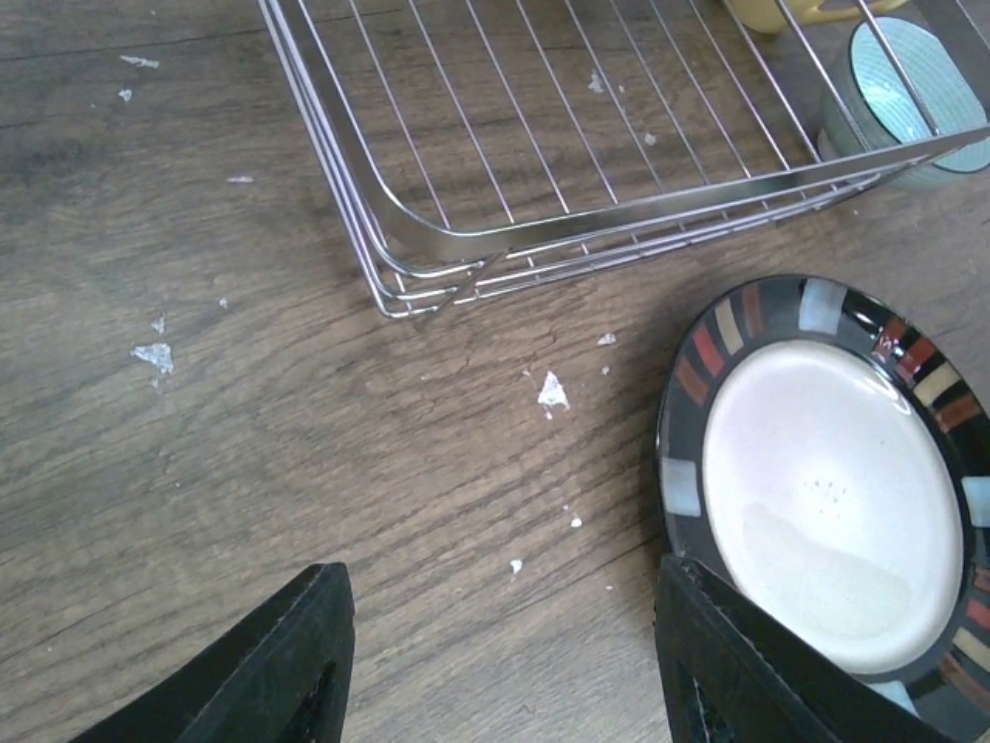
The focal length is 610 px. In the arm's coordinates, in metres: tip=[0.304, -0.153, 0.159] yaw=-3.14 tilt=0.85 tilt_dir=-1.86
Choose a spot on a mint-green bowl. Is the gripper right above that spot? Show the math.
Mint-green bowl: at (854, 76)
Spot straight below the gripper: (383, 604)
Gap right in the image ≈ 0.237 m
Gap up in the image ≈ 0.278 m
Image right, in the arm's axes = (cos(yaw), sin(yaw)) = (cos(-3.14), sin(-3.14)) = (-1.000, -0.002)
Image up, in the arm's axes = (-sin(yaw), cos(yaw)) = (0.002, -1.000)
Move = gap right * image right + gap up * image up = 0.237 * (-1.000, -0.002) + 0.278 * (0.002, -1.000) = (-0.236, -0.278) m
Goal = tip + move = (0.304, -0.153) + (-0.236, -0.278) = (0.068, -0.431) m
Length of the move = sqrt((-0.236)^2 + (-0.278)^2) = 0.365 m
Lined up (within 0.02 m)? 0.365 >= 0.02, so no
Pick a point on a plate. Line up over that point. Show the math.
Plate: at (823, 440)
Spot straight below the gripper: (383, 604)
Gap right in the image ≈ 0.215 m
Gap up in the image ≈ 0.077 m
Image right, in the arm's axes = (cos(yaw), sin(yaw)) = (cos(-3.14), sin(-3.14)) = (-1.000, -0.002)
Image up, in the arm's axes = (-sin(yaw), cos(yaw)) = (0.002, -1.000)
Move = gap right * image right + gap up * image up = 0.215 * (-1.000, -0.002) + 0.077 * (0.002, -1.000) = (-0.215, -0.077) m
Goal = tip + move = (0.304, -0.153) + (-0.215, -0.077) = (0.089, -0.230) m
Length of the move = sqrt((-0.215)^2 + (-0.077)^2) = 0.228 m
Lined up before the move (within 0.02 m)? 0.228 >= 0.02, so no
